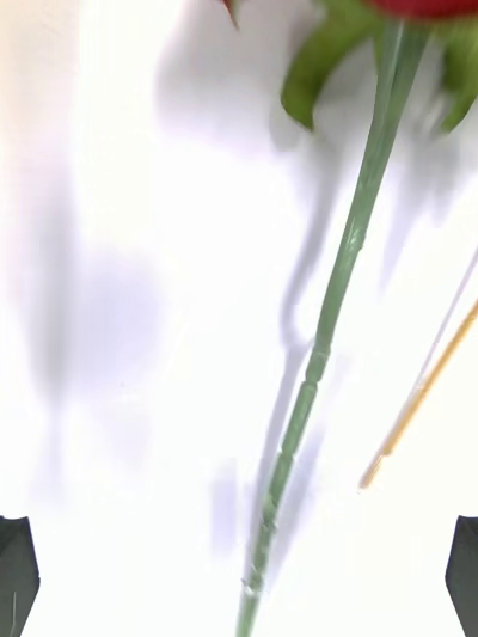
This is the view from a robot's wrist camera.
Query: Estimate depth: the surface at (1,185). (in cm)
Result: about 12 centimetres
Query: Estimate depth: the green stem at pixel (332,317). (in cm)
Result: about 15 centimetres
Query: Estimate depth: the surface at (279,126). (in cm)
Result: about 12 centimetres
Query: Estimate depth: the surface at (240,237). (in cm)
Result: about 13 centimetres
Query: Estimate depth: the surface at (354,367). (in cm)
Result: about 16 centimetres
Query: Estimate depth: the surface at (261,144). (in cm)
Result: about 12 centimetres
